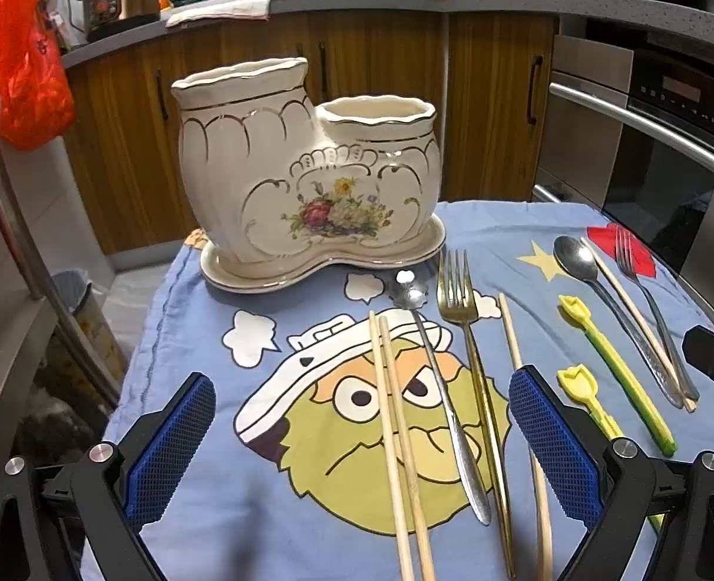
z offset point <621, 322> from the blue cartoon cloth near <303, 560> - 9.4 centimetres
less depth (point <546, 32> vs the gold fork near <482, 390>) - The gold fork near <482, 390>
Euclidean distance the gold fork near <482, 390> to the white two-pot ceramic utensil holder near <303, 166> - 16.1 centimetres
